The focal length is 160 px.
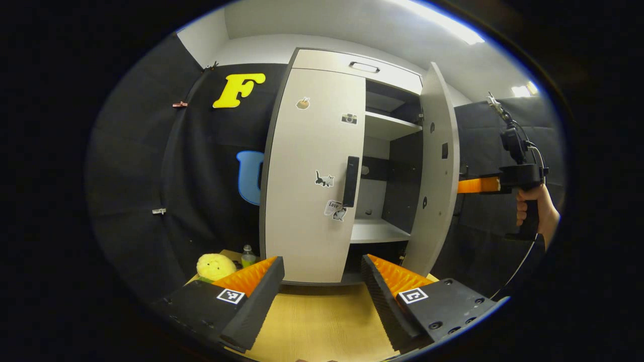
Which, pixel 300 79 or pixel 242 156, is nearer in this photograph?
pixel 300 79

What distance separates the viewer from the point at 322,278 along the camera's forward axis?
460 millimetres

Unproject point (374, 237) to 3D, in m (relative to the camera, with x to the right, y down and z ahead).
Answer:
(0.181, 0.209, 0.500)

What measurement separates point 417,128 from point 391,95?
19.3cm

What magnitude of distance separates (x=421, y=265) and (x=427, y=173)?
1.129 feet

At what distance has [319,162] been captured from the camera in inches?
16.83

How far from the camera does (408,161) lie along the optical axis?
579mm

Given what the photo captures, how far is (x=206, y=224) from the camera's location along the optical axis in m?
0.740

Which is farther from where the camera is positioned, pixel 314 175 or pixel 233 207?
pixel 233 207

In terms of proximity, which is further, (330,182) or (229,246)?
(229,246)

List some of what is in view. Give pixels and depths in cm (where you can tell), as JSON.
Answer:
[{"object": "small bottle", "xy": [246, 255], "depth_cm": 52.9}, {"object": "wooden floor board", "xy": [312, 321]}, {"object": "shelves", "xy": [377, 231], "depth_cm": 56.5}, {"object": "yellow plush toy", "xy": [215, 265], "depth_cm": 45.2}]

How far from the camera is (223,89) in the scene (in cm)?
68.4

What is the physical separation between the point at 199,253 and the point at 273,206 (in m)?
0.861

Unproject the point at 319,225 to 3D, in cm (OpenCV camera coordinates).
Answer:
(-0.5, 13.8, 44.2)

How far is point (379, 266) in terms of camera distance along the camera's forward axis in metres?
0.116

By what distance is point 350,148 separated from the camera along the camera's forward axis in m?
0.432

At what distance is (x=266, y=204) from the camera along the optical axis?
1.386 feet

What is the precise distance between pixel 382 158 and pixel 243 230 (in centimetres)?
84.9
